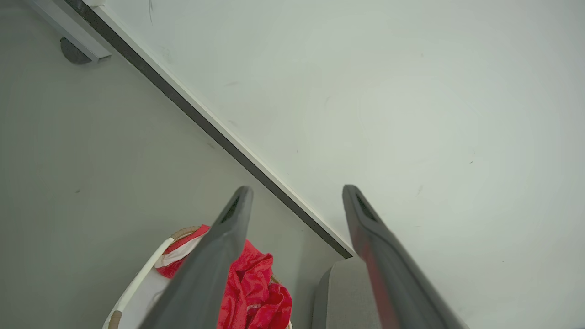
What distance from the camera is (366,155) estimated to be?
69.8cm

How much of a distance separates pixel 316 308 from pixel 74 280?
1.939ft

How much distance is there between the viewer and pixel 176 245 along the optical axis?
390 mm

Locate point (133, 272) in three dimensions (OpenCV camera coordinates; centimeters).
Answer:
(-31.4, 19.3, 42.4)

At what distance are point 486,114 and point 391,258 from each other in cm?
71.5

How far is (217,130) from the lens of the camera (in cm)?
72.7

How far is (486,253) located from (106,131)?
4.356 ft

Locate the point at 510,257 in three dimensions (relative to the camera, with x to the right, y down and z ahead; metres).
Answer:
(0.876, 0.335, 0.850)

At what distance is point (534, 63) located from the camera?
1.571ft

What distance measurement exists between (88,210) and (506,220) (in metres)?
1.196

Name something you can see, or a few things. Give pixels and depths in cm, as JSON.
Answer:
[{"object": "basket", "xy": [136, 279], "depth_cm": 28.3}]

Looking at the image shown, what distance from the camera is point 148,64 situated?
623mm

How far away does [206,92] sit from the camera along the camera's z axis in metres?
0.660

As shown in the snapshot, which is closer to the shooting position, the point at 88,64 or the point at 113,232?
the point at 113,232

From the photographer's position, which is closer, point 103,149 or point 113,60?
point 103,149

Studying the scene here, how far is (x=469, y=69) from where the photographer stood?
51.3 centimetres

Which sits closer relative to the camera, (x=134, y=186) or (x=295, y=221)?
(x=134, y=186)

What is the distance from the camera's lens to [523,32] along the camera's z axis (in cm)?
45.1
